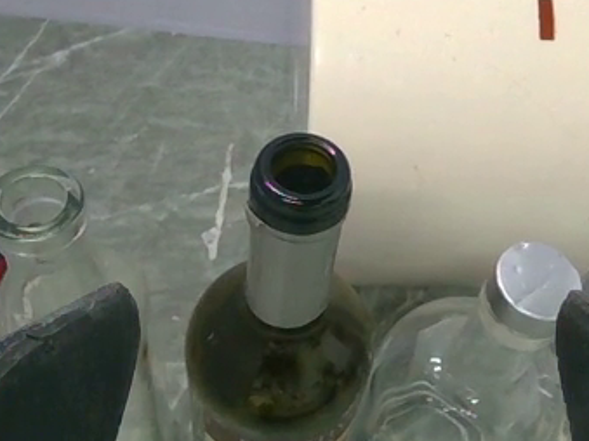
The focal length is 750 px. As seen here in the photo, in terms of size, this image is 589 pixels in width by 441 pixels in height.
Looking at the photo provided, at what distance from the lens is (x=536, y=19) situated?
1.094ft

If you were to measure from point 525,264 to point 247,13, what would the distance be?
437mm

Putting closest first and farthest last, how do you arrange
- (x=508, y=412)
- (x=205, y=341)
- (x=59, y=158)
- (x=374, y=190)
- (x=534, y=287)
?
(x=534, y=287), (x=205, y=341), (x=508, y=412), (x=374, y=190), (x=59, y=158)

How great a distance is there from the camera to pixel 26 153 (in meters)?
0.569

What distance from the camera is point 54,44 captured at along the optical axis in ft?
2.080

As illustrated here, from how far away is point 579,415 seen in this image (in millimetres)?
128

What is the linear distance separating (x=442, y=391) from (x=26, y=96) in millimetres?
422

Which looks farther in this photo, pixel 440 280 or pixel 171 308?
pixel 171 308

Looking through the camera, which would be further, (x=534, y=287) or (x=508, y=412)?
(x=508, y=412)

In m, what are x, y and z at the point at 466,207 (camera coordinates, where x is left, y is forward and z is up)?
(-0.085, 0.361, 0.006)

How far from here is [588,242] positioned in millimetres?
379

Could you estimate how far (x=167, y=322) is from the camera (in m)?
0.499

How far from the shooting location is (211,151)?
0.582 meters

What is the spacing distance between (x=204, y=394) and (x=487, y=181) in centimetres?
16.5

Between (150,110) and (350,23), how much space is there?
0.305 metres

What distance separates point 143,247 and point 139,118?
0.118 metres

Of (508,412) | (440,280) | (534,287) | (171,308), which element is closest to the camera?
(534,287)

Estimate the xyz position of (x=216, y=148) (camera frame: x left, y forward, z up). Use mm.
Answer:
(58, 584, 55)

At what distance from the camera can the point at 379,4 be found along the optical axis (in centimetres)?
33.1

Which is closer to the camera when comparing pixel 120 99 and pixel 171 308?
pixel 171 308

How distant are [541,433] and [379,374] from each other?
0.255 ft

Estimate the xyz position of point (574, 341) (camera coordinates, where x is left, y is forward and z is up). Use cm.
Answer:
(-5.1, 13.1, -2.2)

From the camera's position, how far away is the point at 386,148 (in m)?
0.342
